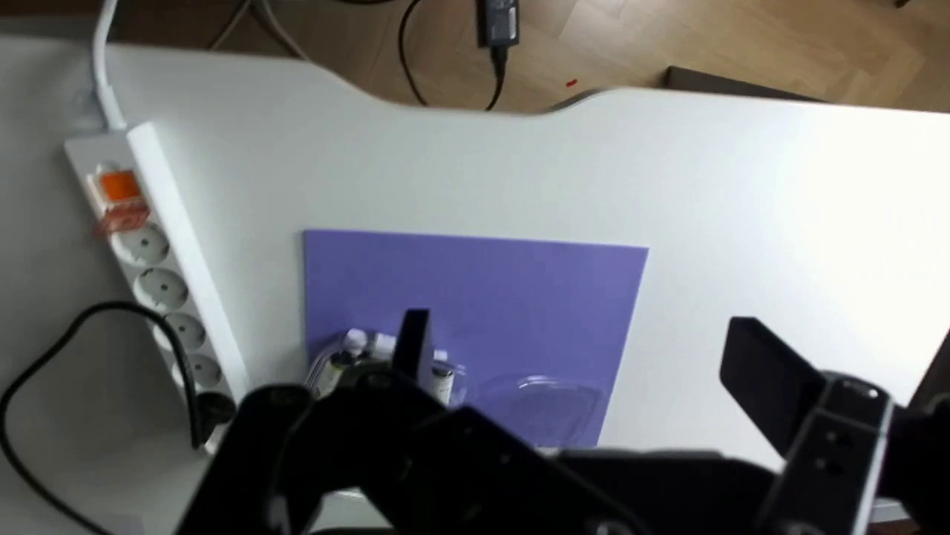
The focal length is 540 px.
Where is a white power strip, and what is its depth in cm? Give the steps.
Location: (156, 250)
Edges: (108, 133), (209, 390)
Apparent size = √((209 − 108)² + (390 − 133)²) = 276 px
Physical size ≈ 22.7 cm
Distance = focal length × physical size ÷ apparent size = 540 × 22.7 ÷ 276 = 44.4 cm
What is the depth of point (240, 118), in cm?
42.6
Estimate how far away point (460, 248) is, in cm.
50.2
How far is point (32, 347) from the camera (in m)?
0.48
